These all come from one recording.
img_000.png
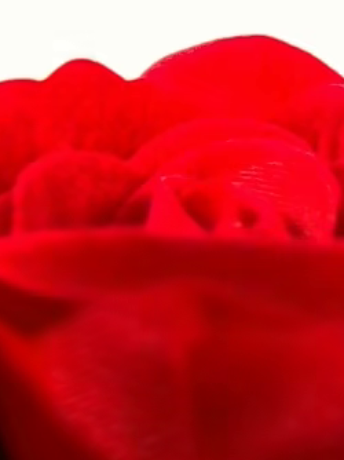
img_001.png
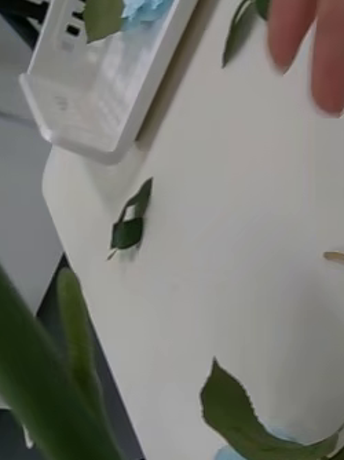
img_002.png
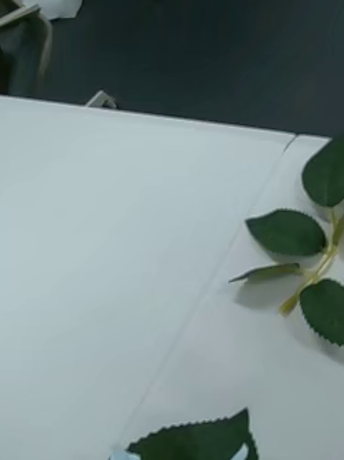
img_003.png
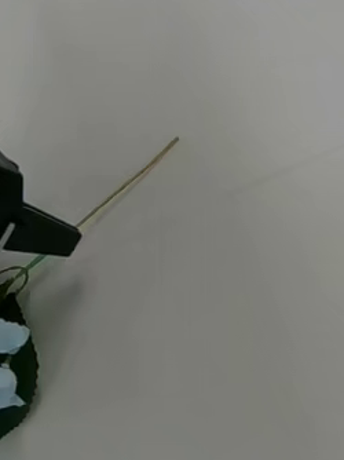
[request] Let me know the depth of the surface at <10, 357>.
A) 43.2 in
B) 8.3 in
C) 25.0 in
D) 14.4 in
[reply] D) 14.4 in
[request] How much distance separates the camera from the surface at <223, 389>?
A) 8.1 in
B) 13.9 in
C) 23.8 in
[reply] B) 13.9 in
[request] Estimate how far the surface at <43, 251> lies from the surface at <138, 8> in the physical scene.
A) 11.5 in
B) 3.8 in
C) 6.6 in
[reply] A) 11.5 in
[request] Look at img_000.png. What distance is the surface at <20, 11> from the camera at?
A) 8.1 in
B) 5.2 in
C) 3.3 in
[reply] A) 8.1 in
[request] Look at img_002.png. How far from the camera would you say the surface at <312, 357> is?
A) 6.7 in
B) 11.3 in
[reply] B) 11.3 in
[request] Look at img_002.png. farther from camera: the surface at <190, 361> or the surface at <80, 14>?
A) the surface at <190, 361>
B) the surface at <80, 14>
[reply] B) the surface at <80, 14>
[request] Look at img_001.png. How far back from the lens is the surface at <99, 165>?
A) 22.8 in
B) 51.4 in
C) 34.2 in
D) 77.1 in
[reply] C) 34.2 in
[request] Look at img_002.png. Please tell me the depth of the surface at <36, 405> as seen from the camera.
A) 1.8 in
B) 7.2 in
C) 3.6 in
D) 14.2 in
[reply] D) 14.2 in
